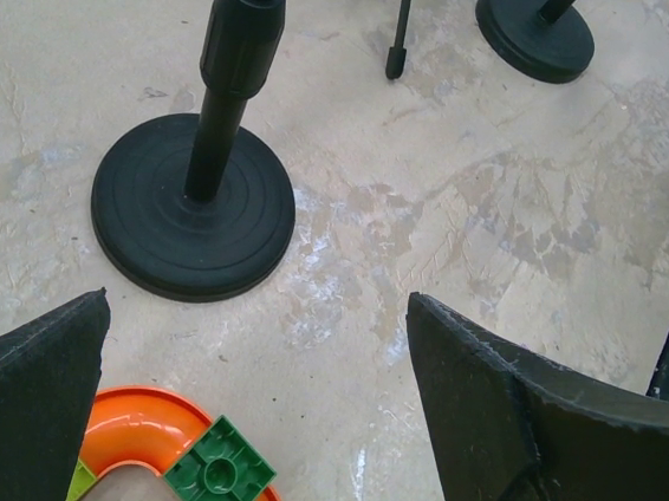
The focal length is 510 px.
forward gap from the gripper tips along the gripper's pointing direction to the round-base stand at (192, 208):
10 centimetres
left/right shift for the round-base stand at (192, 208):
4 centimetres to the left
